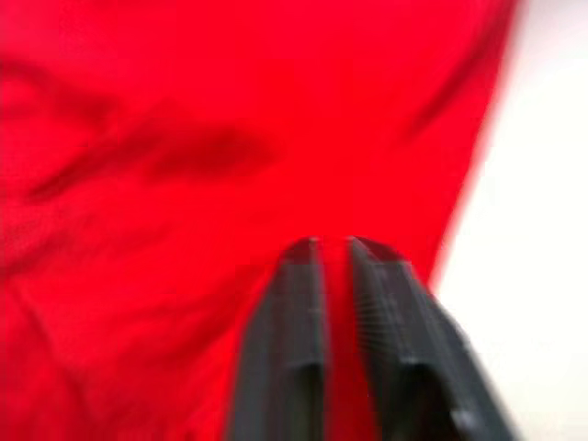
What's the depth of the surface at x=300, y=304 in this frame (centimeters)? 6.5 centimeters
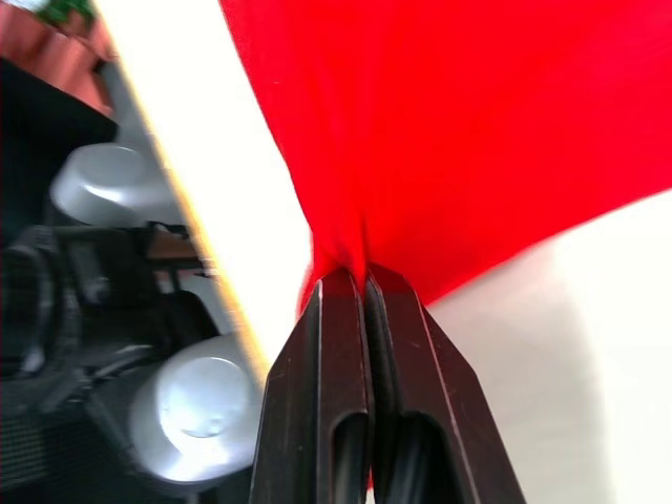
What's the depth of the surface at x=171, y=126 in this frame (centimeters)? 15.5 centimeters
